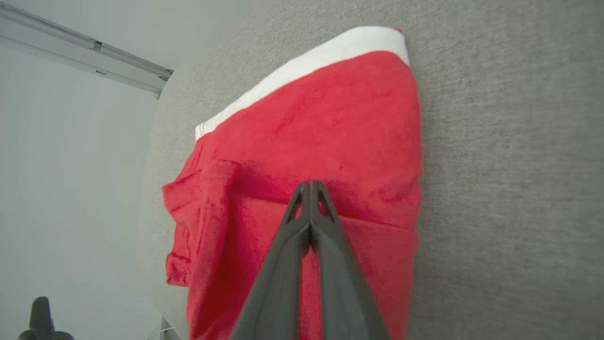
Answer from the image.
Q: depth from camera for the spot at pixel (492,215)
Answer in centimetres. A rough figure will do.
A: 10 centimetres
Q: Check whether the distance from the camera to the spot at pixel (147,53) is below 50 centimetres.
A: nope
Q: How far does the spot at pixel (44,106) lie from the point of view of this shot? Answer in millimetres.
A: 812 millimetres
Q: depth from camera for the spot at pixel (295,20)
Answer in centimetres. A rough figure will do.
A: 22 centimetres
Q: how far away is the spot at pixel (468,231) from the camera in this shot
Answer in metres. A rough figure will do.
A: 0.10 metres
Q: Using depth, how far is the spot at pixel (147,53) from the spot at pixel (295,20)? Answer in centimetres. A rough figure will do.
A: 110 centimetres
